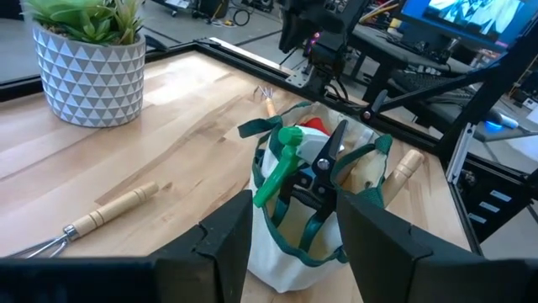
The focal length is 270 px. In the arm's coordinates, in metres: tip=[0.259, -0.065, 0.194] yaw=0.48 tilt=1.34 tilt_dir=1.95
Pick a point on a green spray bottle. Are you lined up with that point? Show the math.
Green spray bottle: at (277, 178)
Where the gripper would land if lowered straight down: below the image
Offset right in the image: about 0.020 m
Offset up in the image: about 0.095 m
Image right, in the arm's axes = (cos(yaw), sin(yaw)) = (cos(0.48), sin(0.48)) = (0.887, 0.462)
Image up, in the arm's axes = (-sin(yaw), cos(yaw)) = (-0.462, 0.887)
Move = offset right * image right + offset up * image up = 0.020 * (0.887, 0.462) + 0.095 * (-0.462, 0.887) = (-0.026, 0.094) m
New position = tip + move = (0.259, -0.065) + (-0.026, 0.094) = (0.233, 0.029) m
Length of the move = sqrt((-0.026)^2 + 0.094^2) = 0.098 m
Lined up (within 0.02 m)? 0.098 >= 0.02, so no
